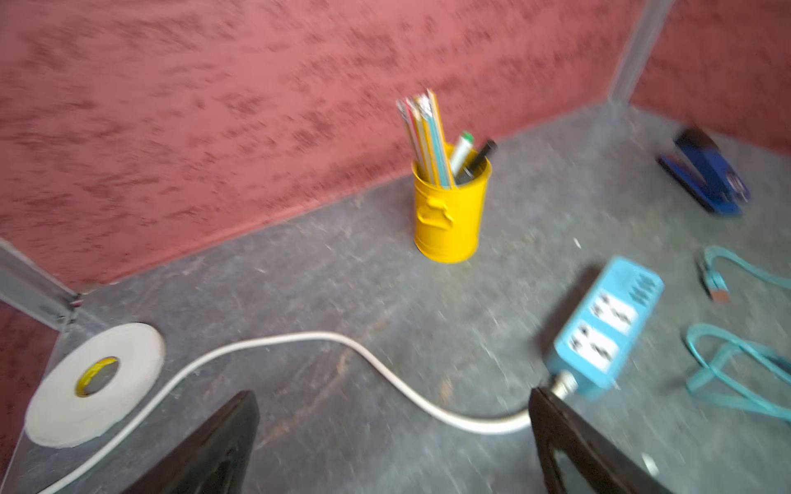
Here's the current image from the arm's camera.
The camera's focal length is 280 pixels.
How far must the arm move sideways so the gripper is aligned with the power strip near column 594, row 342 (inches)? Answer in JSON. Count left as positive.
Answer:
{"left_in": -7.7}
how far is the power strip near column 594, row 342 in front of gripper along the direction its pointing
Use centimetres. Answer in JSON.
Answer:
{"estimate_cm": 13.6}
